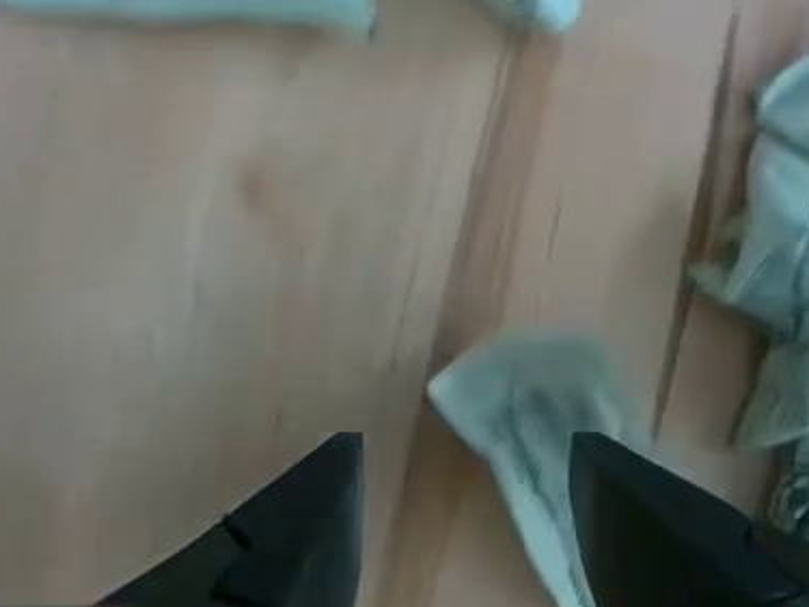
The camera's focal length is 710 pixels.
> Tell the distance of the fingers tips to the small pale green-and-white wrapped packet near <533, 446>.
11 mm
